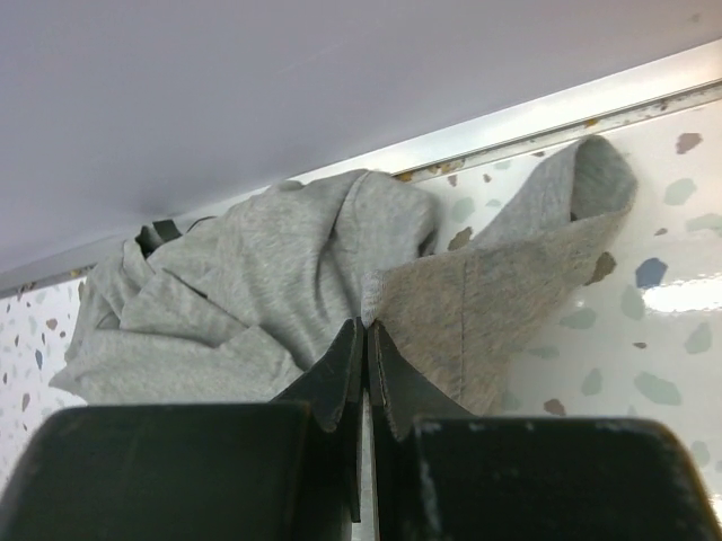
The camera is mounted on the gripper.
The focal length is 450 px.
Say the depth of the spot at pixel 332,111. approximately 0.246 m
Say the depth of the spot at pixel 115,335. approximately 0.338 m
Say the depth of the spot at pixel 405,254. approximately 0.250 m
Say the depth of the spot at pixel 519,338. approximately 0.220 m
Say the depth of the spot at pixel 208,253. approximately 0.341 m
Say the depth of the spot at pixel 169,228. approximately 0.362 m
